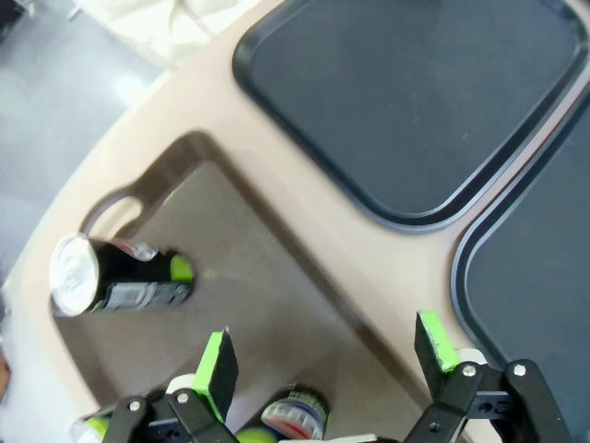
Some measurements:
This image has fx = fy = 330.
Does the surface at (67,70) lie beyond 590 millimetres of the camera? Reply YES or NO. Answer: YES
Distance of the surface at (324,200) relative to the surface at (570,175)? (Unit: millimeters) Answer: approximately 222 millimetres
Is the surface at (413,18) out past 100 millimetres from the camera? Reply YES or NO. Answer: YES
